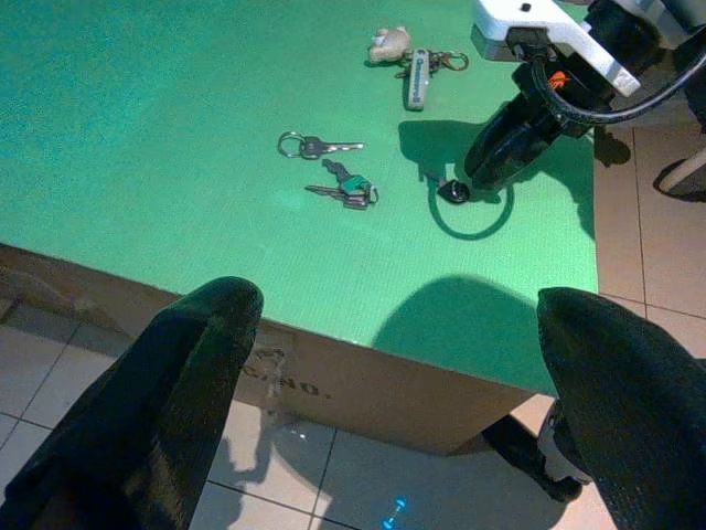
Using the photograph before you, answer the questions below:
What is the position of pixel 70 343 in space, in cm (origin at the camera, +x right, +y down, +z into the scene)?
(-52.6, 13.3, 80.7)

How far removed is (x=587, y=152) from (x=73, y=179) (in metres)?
0.417

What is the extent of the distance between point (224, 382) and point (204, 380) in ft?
0.037

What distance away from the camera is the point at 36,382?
0.772 metres

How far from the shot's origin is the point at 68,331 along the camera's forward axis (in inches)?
32.15

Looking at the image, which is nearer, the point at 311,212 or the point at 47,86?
the point at 311,212

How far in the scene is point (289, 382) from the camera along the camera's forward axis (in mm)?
520

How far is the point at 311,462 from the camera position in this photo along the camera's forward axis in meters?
0.739

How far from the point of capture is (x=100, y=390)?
0.061m

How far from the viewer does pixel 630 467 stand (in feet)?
0.225

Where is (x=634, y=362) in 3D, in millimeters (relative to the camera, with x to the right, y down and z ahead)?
(43, 14, 70)

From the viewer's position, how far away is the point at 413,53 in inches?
15.77

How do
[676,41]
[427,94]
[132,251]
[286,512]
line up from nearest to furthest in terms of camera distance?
[676,41]
[132,251]
[427,94]
[286,512]

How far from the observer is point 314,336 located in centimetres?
29.0

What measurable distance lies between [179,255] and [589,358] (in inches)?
10.94

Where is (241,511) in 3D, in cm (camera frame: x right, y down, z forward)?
(-18.4, 37.7, 69.8)

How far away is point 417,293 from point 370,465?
53.5 cm

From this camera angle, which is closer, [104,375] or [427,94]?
[104,375]

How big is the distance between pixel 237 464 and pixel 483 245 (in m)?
0.597

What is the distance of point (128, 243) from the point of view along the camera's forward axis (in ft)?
1.000

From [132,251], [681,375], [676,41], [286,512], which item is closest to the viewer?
[681,375]

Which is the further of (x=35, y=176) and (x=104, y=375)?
(x=35, y=176)

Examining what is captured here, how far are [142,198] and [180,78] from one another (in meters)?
0.138
